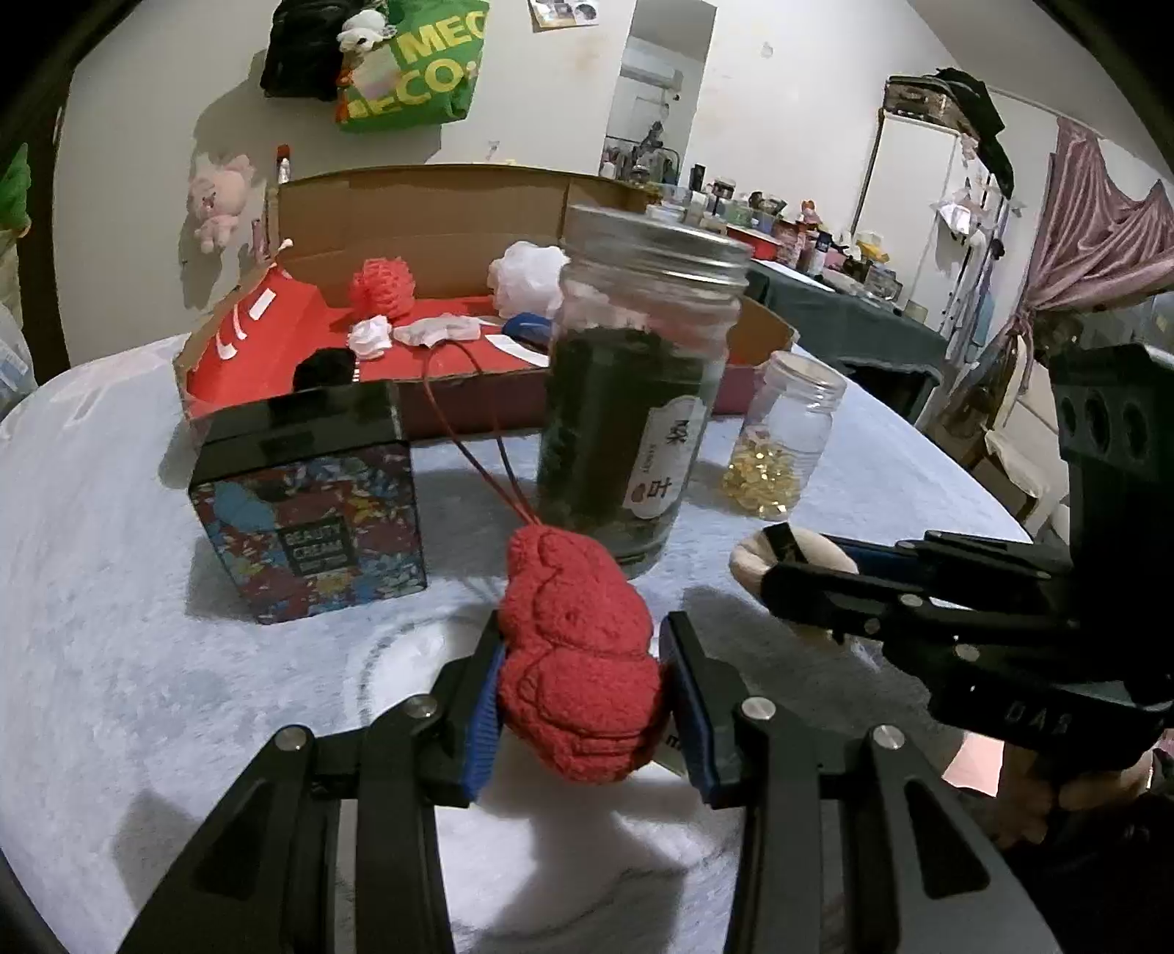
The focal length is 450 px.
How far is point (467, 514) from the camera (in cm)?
18.4
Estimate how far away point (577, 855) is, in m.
0.10
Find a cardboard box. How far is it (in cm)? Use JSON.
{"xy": [446, 220], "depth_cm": 34.3}
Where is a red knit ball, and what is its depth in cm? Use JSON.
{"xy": [381, 286], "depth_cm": 28.8}
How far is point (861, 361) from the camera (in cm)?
108.0
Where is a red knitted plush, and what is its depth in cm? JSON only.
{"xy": [580, 677], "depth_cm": 8.9}
